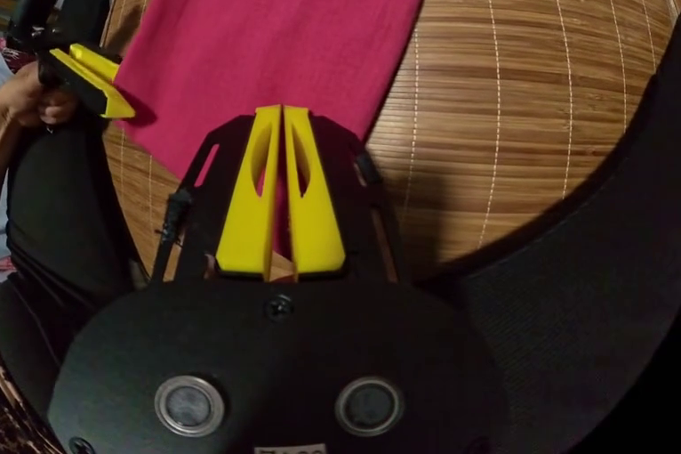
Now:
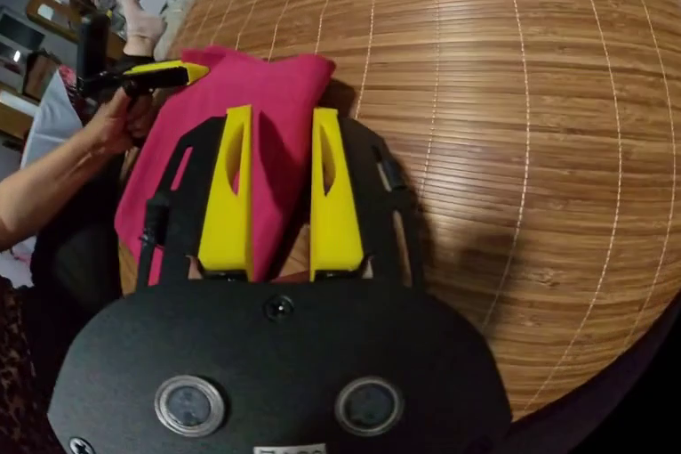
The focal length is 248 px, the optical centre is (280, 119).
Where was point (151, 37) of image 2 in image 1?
out of view
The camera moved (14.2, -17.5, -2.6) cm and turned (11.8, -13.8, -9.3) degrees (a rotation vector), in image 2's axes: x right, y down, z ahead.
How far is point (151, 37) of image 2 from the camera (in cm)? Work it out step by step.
Match in image 1: out of view, so can't triangulate
Estimated depth: about 81.1 cm
